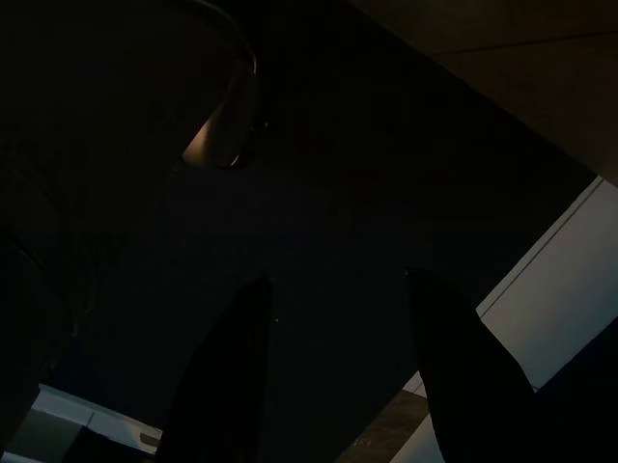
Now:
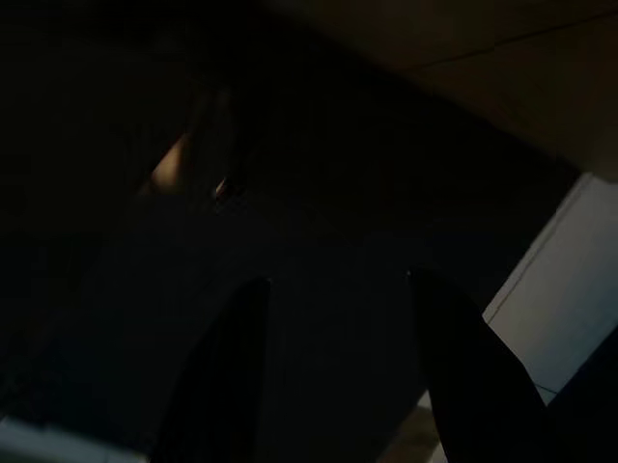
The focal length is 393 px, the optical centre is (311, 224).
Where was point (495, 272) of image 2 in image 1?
[499, 269]
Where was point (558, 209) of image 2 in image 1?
[571, 212]
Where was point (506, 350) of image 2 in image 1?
on the gripper
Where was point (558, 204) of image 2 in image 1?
[572, 206]
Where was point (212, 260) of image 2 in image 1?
[214, 232]
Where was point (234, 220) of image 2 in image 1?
[239, 193]
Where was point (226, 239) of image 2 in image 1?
[230, 212]
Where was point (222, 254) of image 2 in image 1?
[225, 226]
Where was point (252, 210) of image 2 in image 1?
[259, 184]
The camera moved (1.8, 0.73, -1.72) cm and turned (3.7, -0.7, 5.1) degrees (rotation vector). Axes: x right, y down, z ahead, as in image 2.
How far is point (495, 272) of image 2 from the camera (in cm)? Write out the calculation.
In image 1: (499, 269)
Lens distortion: small
Corrected for the turn = (499, 269) rotated by (-3.7, 0.7, -5.1) degrees = (511, 278)
Parallax in x = 511 − 495 = 16 px
Pixels from centre = 511 − 311 = 200 px
Depth = (focal length × move right − pixels from centre × move ahead) / parallax = (393 × 1.8 − 200 × (-1.72)) / 16 = (707.4 − (-344)) / 16 = 1051.4 / 16 = 65.7 cm
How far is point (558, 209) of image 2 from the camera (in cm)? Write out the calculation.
In image 1: (571, 212)
Lens distortion: small
Corrected for the turn = (571, 212) rotated by (-3.7, 0.7, -5.1) degrees = (576, 214)
Parallax in x = 576 − 558 = 18 px
Pixels from centre = 576 − 311 = 265 px
Depth = (focal length × move right − pixels from centre × move ahead) / parallax = (393 × 1.8 − 265 × (-1.72)) / 18 = (707.4 − (-455.8)) / 18 = 1163.2 / 18 = 64.6 cm
